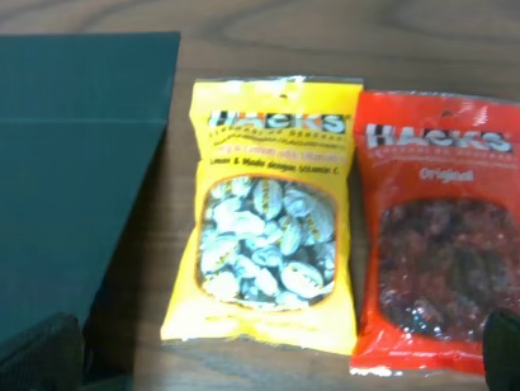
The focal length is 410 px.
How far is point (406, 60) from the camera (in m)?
0.297
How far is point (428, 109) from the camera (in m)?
0.260
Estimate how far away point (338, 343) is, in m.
0.230
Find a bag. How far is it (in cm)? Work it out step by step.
Pixel: (442, 142)
Edges: (450, 369), (456, 95)
Size in the image = sqrt((456 - 450)^2 + (369 - 95)^2) = 274 px
Physical size ≈ 16.4 cm
Depth = focal length * physical size / size in the image = 410 * 16.4 / 274 = 24.5 cm
